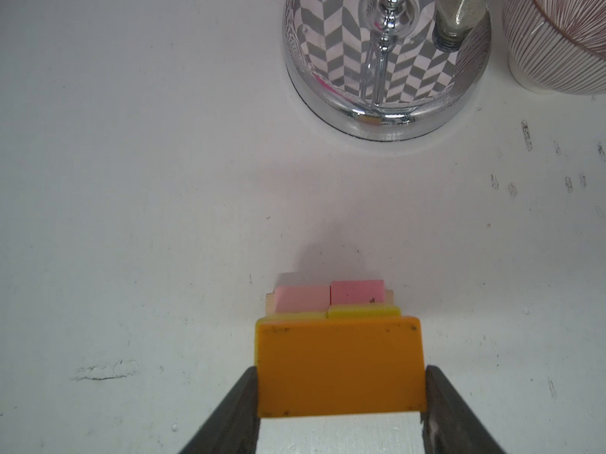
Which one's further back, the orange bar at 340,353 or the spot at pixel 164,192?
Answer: The spot at pixel 164,192.
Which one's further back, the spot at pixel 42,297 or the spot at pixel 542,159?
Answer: The spot at pixel 42,297.
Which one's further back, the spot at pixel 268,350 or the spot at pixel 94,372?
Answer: The spot at pixel 94,372.
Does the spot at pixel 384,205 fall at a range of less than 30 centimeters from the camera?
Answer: Yes.
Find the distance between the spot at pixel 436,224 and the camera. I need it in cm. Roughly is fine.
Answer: Roughly 16 centimeters.
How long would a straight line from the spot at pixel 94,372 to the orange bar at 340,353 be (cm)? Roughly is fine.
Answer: Roughly 17 centimeters.
